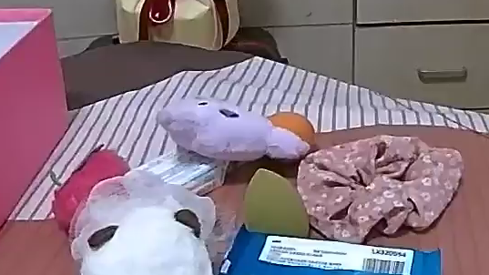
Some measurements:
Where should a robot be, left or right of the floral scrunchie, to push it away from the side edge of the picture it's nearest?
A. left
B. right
B
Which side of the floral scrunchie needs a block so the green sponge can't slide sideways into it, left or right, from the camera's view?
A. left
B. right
A
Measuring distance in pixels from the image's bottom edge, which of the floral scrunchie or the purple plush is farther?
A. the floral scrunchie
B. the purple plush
B
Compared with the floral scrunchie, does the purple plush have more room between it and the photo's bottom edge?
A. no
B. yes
B
